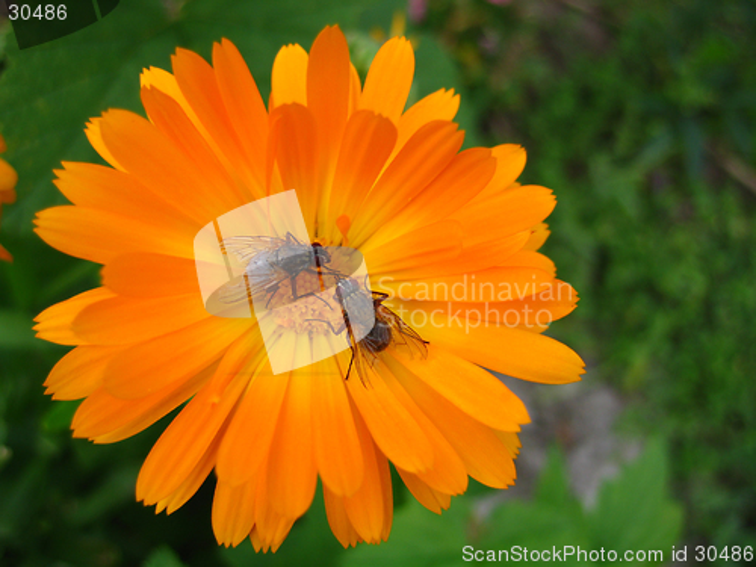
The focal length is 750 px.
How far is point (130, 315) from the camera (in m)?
0.08
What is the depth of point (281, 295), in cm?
9.5
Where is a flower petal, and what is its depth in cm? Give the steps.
Pixel: (197, 424)
Opposite edges: (144, 501), (257, 337)
Size in the image = √((257 - 144)² + (501 - 337)²) = 199 px
Actual size ≈ 2.1 cm
Distance from the camera = focal length · actual size / size in the image = 750 · 2.1 / 199 = 7.9 cm
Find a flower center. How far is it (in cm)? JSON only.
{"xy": [306, 307], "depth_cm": 9.8}
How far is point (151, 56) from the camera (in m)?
0.11
